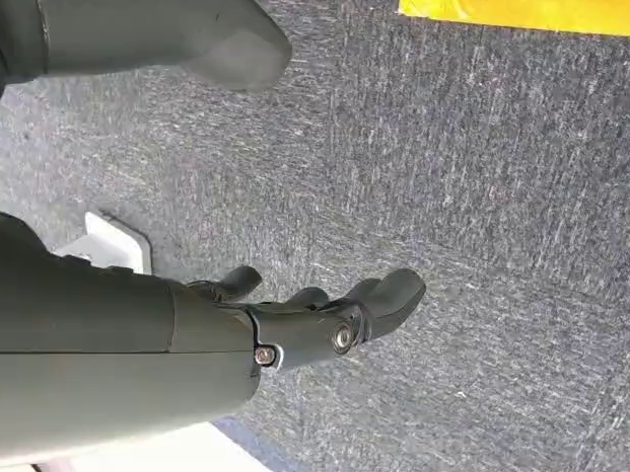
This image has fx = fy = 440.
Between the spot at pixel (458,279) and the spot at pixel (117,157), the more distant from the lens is the spot at pixel (117,157).
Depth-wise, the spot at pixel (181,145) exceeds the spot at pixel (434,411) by 17cm.
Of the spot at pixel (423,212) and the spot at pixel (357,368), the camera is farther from the spot at pixel (357,368).
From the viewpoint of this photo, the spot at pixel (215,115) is 83cm away.
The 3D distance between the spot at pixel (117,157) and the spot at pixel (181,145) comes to 27cm.
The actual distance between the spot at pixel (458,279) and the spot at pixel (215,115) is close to 53cm.
